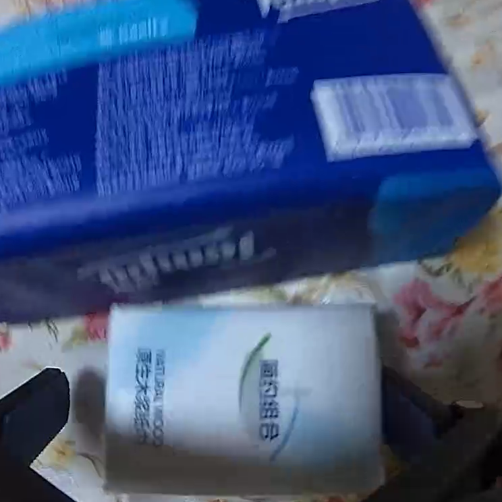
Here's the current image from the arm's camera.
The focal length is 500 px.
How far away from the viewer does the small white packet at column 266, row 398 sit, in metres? 0.118
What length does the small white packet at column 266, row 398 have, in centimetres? 6.8
